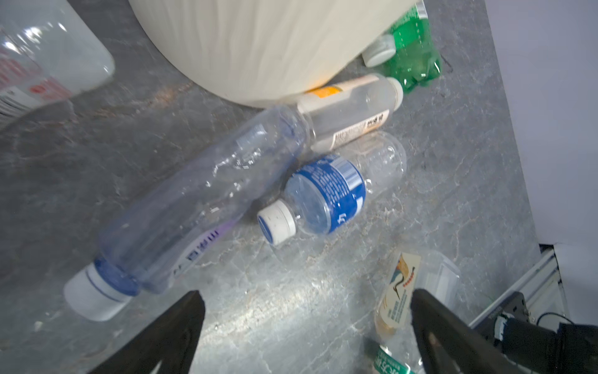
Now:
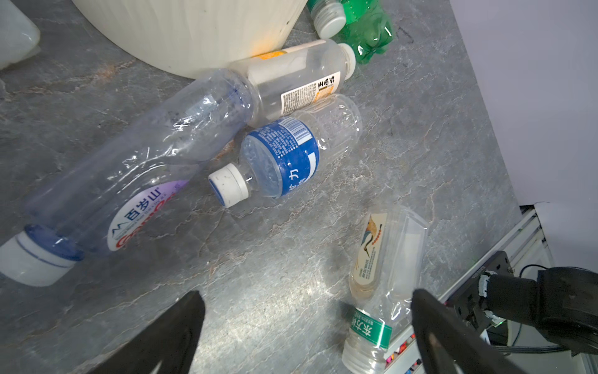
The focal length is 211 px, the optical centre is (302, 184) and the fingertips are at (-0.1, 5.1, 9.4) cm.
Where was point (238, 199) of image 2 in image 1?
[285, 237]
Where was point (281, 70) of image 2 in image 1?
[336, 109]
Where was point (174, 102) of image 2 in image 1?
[236, 140]
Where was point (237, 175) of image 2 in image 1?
[287, 215]
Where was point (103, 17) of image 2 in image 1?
[172, 45]
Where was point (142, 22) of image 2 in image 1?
[213, 59]
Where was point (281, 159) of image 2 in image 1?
[333, 204]
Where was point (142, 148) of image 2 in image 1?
[206, 188]
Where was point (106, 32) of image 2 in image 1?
[170, 57]
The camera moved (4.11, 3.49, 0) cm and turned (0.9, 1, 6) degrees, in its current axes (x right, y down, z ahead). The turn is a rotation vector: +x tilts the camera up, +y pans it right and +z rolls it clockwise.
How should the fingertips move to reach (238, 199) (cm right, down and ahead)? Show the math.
Match in image 1: (285, 237)
Lens distortion: small
With the camera's turn undone = (285, 237) rotated by (-0.9, -1, -6) degrees = (287, 242)
Shift in x = 287 − 238 = 49 px
Pixels from centre = 287 − 302 = -15 px
Depth = (focal length × move right − pixels from centre × move ahead) ÷ shift = (211 × 4.11 − (-15) × 0) ÷ 49 = (867.21 − 0) ÷ 49 = 867.21 ÷ 49 = 17.7 cm
Right of the camera = (x − centre x) × depth ÷ focal length = (238 − 302) × 17.7 ÷ 211 = -5.4 cm
Down from the camera = (y − centre y) × depth ÷ focal length = (199 − 184) × 17.7 ÷ 211 = 1.3 cm
From the fingertips = (right, down, depth) − fingertips = (-5.4, 1.3, 17.7) − (-0.1, 5.1, 9.4) = (-5.3, -3.8, 8.3) cm
Would the fingertips close on that exact spot? no
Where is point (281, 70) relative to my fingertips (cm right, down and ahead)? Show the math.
Match in image 1: (336, 109)
Lens distortion: small
With the camera's turn undone = (336, 109) rotated by (-0.9, -1, -6) degrees = (324, 110)
Shift in x = 324 − 281 = 43 px
Pixels from centre = 324 − 302 = 22 px
Depth = (focal length × move right − pixels from centre × move ahead) ÷ shift = (211 × 4.11 − 22 × 0) ÷ 43 = (867.21 − 0) ÷ 43 = 867.21 ÷ 43 = 20.2 cm
Right of the camera ≈ -2.1 cm
Down from the camera ≈ -10.2 cm
From the fingertips = (right, down, depth) − fingertips = (-2.1, -10.2, 20.2) − (-0.1, 5.1, 9.4) = (-2.0, -15.3, 10.8) cm
Would the fingertips close on that exact spot? no
